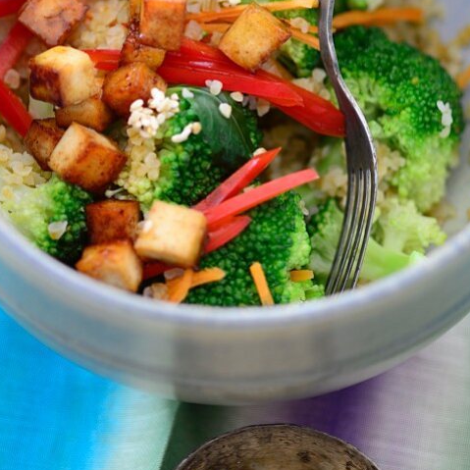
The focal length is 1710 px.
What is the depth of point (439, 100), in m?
0.461
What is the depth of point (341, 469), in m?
0.432
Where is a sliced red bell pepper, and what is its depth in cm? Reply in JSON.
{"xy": [259, 195], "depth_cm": 42.5}
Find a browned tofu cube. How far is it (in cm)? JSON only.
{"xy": [86, 158], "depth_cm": 42.0}
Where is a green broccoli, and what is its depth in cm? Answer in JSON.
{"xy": [403, 108], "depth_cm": 45.4}
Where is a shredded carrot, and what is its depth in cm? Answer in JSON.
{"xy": [269, 7], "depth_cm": 44.2}
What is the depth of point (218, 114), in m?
0.431
